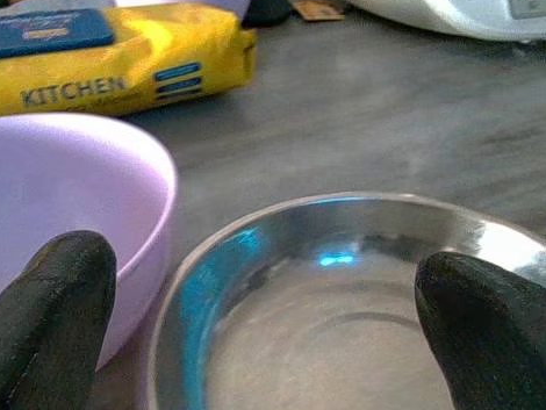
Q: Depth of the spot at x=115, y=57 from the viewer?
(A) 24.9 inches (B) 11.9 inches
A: B
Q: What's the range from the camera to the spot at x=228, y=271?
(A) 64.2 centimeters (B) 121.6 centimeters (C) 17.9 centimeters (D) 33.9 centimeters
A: C
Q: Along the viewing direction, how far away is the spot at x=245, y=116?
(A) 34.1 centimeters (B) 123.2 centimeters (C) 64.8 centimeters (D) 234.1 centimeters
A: A
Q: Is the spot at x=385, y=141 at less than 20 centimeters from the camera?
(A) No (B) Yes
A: A
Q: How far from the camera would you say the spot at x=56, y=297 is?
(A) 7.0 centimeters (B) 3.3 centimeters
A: A
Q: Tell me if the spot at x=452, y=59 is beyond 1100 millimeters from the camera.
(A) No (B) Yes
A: A
